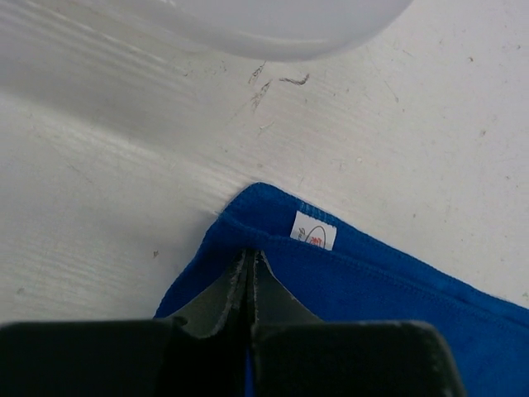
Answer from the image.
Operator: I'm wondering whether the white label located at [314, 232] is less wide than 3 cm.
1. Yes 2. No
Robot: 1.
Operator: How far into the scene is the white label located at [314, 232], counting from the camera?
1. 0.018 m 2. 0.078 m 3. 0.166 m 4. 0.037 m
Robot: 3.
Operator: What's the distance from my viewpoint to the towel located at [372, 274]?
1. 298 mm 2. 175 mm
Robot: 2.
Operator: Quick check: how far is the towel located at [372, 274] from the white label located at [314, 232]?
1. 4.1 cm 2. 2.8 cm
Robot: 1.
